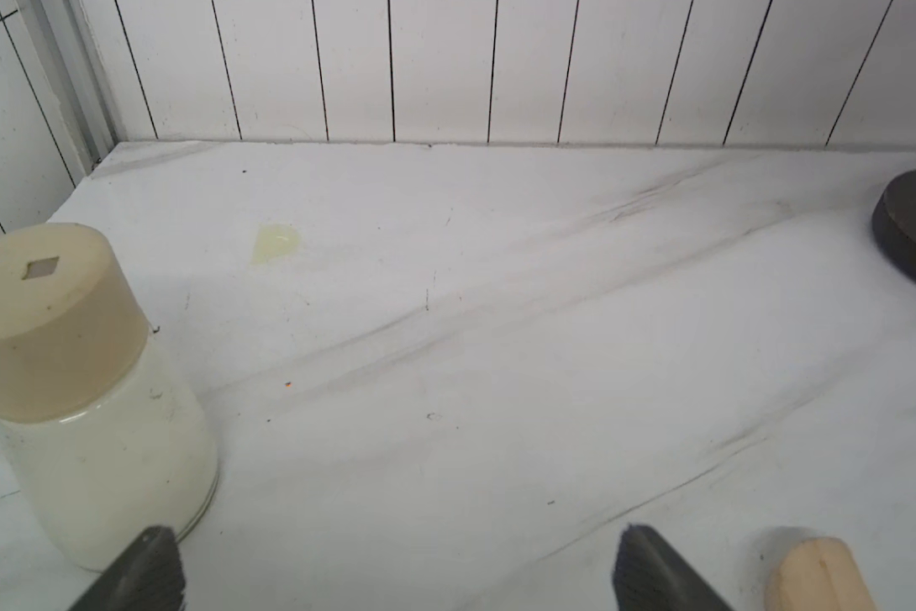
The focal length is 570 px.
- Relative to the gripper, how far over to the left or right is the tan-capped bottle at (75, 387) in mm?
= left: 88
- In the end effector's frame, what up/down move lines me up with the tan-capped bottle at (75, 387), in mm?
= down: 22
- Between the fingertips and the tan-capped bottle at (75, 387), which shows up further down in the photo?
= The fingertips.
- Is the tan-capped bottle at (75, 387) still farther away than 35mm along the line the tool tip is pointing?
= Yes.
